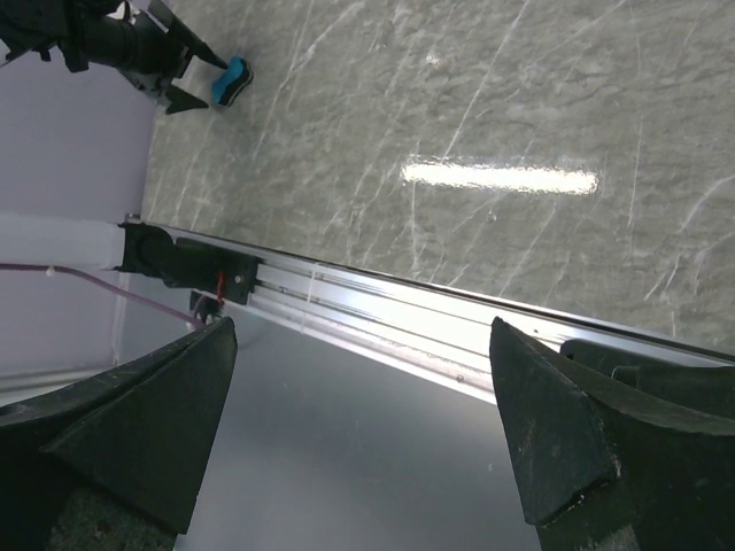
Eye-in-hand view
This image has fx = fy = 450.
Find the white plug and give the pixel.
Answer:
I can't find the white plug in this picture.
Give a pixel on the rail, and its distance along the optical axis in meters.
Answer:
(379, 304), 0.498 m
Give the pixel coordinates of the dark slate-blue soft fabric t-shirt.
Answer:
I'd need a view that shows the dark slate-blue soft fabric t-shirt, and this one doesn't.
